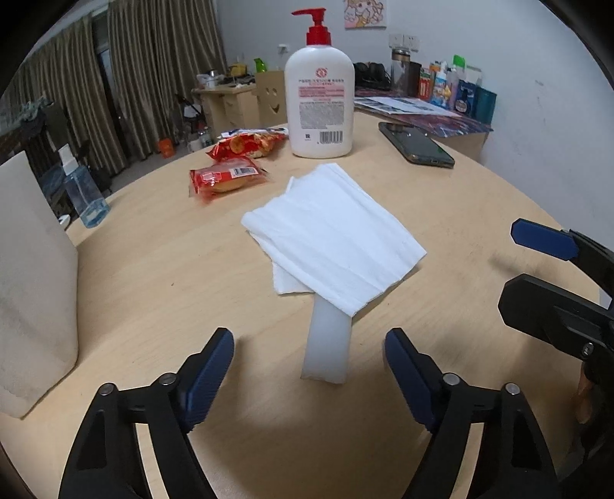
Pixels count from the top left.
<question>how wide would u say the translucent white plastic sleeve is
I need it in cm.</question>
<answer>2.2</answer>
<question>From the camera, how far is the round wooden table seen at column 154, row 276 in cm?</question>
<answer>16.1</answer>
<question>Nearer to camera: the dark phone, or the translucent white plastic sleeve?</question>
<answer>translucent white plastic sleeve</answer>
